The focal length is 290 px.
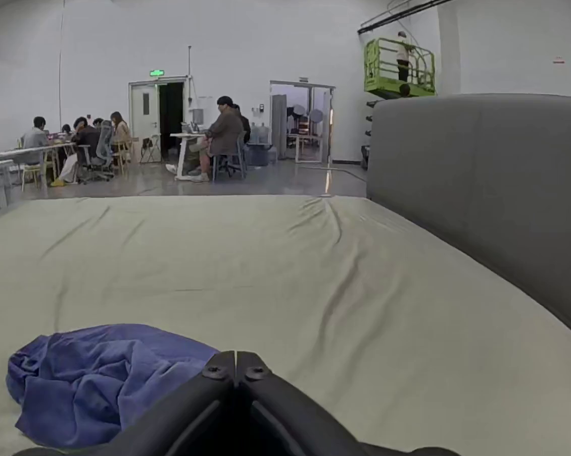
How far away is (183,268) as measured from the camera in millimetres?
647

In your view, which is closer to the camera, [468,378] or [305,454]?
[305,454]

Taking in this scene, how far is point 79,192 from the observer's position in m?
3.414

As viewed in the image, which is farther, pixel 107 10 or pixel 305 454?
pixel 107 10

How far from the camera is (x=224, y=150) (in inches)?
159.92

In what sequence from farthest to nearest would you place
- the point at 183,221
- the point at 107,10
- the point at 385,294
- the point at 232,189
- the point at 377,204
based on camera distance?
the point at 107,10 → the point at 232,189 → the point at 377,204 → the point at 183,221 → the point at 385,294

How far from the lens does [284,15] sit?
6.033 meters

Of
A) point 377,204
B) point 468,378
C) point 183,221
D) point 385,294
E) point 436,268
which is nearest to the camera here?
point 468,378

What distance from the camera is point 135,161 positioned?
6.156 m

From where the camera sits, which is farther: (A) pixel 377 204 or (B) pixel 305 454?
(A) pixel 377 204

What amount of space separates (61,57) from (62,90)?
0.923 meters

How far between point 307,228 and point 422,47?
27.295ft

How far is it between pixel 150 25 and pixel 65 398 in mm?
7815

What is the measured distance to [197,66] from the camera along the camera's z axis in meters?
5.999

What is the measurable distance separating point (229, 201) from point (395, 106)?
0.875 m

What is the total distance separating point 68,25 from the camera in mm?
4609

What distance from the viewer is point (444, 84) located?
628.7 centimetres

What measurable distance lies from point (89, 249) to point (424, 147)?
120.8 cm

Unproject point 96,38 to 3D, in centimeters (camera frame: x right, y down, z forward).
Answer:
(-444.0, -483.5, 500.2)

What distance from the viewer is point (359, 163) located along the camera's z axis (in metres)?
7.806

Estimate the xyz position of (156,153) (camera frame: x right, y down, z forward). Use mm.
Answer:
(-3105, -1872, 6387)

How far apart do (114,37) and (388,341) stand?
800.3cm

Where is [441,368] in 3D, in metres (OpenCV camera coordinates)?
(0.262, 0.221, 0.392)
